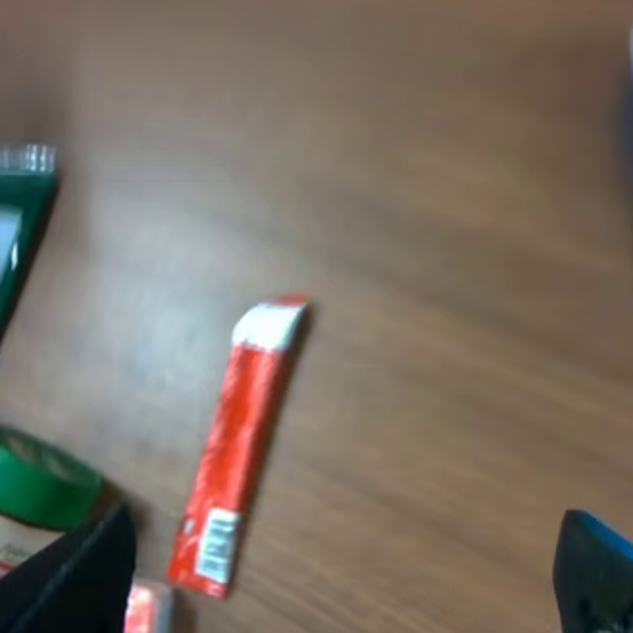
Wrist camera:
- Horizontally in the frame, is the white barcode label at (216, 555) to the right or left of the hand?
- Left
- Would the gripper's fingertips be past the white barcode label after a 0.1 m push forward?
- No
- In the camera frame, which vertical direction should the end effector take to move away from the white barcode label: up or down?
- Up
